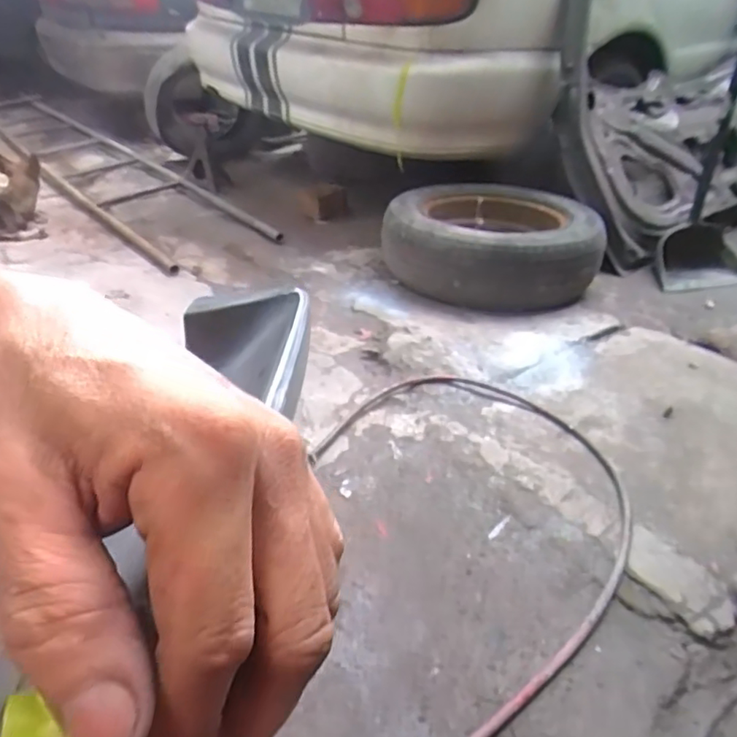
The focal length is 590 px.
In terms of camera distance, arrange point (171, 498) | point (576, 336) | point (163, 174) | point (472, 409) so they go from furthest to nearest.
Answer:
point (163, 174), point (576, 336), point (472, 409), point (171, 498)

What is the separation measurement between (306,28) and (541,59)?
0.693 meters

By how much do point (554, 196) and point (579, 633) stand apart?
1285 mm

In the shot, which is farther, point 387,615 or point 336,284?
point 336,284

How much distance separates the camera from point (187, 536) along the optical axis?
13.0 centimetres

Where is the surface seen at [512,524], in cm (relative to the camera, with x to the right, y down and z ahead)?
(21.9, 23.7, 89.3)

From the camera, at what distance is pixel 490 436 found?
1.046 metres

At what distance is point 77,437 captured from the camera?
137mm

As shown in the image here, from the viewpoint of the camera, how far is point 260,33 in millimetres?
1983

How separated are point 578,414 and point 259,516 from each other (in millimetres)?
1040

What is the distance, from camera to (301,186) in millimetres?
2266

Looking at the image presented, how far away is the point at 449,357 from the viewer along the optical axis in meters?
1.233

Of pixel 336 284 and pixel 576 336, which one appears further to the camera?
pixel 336 284

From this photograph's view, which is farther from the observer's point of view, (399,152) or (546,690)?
(399,152)

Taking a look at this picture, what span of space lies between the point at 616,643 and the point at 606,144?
57.77 inches

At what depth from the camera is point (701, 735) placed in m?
0.675

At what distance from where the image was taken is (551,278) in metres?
1.402

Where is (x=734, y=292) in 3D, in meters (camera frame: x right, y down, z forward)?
(1.023, -0.213, 1.639)

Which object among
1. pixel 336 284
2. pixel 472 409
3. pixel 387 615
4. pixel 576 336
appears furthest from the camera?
pixel 336 284

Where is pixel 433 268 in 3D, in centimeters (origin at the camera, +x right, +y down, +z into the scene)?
(16.0, -24.7, 145.6)

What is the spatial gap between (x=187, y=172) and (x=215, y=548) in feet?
8.397

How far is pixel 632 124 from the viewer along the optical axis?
5.893 feet

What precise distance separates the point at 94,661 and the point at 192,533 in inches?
1.24
